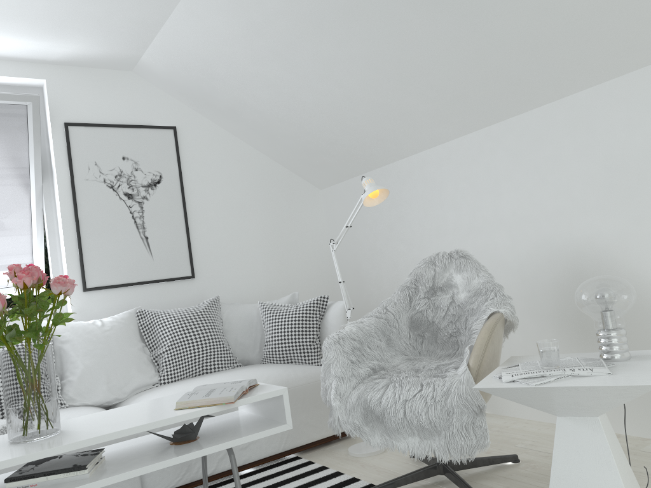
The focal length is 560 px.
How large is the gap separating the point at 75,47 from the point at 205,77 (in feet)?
2.53

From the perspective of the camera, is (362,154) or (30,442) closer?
(30,442)

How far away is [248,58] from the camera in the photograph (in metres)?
3.28

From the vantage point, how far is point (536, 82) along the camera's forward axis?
8.90 ft

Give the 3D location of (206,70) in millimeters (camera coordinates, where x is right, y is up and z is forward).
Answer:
(-742, 1088, 3528)

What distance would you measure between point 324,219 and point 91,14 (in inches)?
87.4

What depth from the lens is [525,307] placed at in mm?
3027

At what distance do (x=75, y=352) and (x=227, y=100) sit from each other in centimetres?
186

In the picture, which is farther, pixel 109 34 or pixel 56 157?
pixel 56 157

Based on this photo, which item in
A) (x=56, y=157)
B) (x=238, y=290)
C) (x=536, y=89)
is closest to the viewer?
(x=536, y=89)

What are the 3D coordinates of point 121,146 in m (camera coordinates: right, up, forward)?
(-1.35, 0.64, 3.72)

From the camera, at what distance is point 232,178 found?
415cm

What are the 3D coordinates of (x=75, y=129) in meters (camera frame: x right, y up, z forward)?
(-1.58, 0.72, 3.58)

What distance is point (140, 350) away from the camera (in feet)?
10.3

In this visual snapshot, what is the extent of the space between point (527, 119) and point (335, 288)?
212 centimetres

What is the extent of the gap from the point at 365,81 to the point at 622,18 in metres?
1.30

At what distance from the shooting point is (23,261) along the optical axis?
3.72 m

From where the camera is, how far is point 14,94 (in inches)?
130

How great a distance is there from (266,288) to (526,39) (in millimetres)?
2482

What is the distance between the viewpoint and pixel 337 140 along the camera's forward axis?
3.79m

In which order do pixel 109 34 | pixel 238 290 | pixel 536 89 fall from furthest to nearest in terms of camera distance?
pixel 238 290 → pixel 109 34 → pixel 536 89

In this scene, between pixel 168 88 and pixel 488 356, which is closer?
pixel 488 356

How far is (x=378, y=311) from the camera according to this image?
2.70 meters
